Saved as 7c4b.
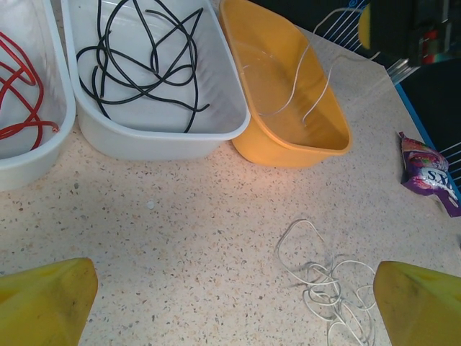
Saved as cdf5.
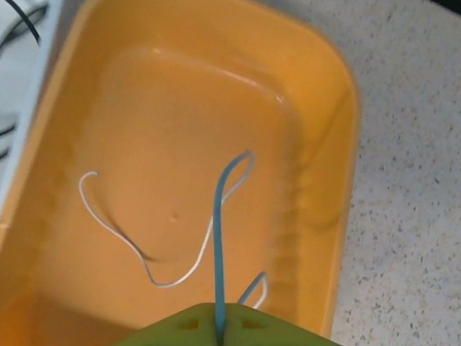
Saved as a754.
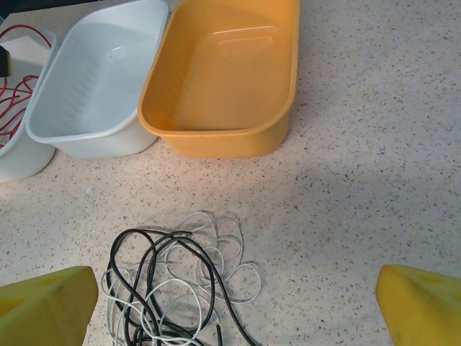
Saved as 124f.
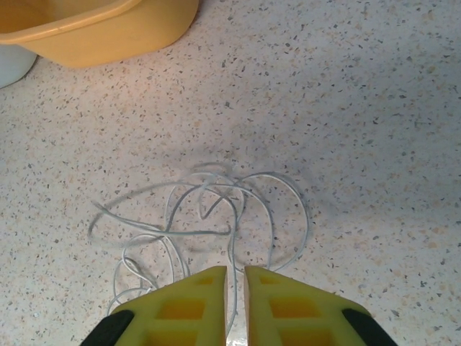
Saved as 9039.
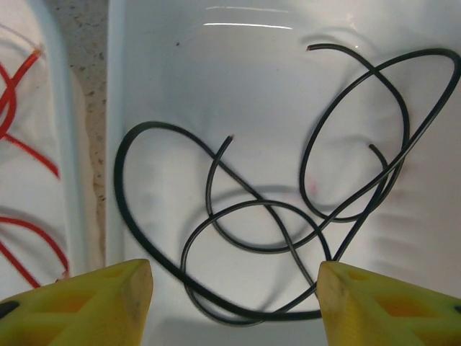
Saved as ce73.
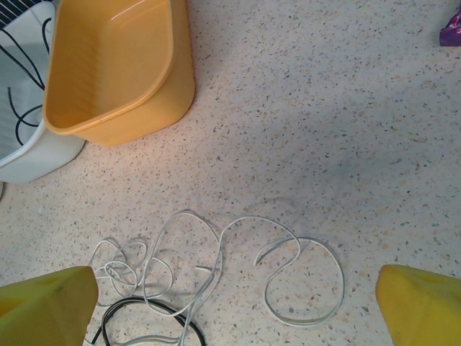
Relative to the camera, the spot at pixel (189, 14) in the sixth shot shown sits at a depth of 356 mm.
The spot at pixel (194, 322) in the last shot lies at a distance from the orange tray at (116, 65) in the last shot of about 328 mm.
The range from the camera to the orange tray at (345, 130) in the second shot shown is 236 mm.
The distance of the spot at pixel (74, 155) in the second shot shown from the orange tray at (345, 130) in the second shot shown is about 160 mm.
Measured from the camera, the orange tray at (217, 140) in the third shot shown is 266 mm away.
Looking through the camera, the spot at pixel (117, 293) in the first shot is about 213 mm away.
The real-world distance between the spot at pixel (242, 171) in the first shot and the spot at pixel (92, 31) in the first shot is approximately 233 mm.
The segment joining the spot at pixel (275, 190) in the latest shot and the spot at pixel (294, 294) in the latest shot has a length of 82 mm.
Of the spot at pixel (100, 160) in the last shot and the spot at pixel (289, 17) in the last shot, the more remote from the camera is the spot at pixel (100, 160) in the last shot.
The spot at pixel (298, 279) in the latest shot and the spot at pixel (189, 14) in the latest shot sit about 335 mm from each other.
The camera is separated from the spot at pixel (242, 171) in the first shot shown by 332 mm.
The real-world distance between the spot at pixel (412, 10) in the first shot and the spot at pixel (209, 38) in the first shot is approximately 218 mm.
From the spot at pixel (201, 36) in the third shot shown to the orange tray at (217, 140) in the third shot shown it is 226 mm.
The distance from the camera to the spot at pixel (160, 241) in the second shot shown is 248 mm.
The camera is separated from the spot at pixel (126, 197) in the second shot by 247 mm.
